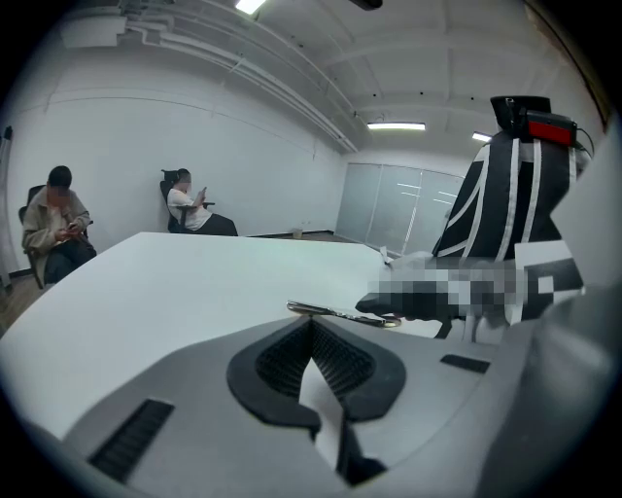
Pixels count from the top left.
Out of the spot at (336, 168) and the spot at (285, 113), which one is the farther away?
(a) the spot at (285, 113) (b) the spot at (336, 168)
b
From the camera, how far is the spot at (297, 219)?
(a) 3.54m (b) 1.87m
a
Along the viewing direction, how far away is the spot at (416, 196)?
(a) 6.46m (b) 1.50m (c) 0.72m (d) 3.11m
d
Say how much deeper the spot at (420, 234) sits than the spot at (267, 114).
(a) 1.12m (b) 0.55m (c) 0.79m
a
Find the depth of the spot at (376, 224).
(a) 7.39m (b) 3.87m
b
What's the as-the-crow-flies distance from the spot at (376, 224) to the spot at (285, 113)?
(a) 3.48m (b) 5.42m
a
